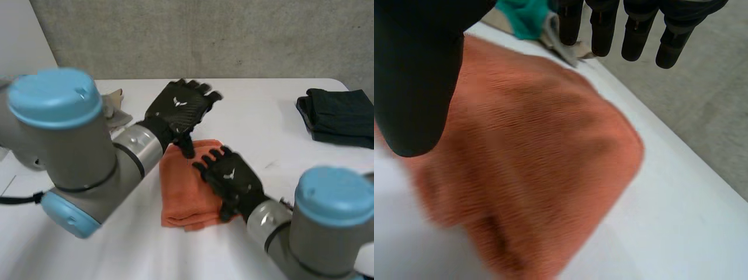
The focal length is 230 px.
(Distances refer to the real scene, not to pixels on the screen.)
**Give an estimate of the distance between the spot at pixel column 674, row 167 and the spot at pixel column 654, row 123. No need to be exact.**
Around 21 cm.

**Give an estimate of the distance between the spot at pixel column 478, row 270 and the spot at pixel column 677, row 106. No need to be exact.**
Around 69 cm.

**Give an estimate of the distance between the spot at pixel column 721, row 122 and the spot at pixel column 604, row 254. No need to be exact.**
Around 59 cm.

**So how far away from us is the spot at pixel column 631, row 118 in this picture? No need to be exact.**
51 cm, roughly.

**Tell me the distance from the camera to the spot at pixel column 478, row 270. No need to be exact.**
The camera is 14 cm from the spot at pixel column 478, row 270.

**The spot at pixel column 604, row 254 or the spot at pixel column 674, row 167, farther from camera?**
My answer is the spot at pixel column 674, row 167.

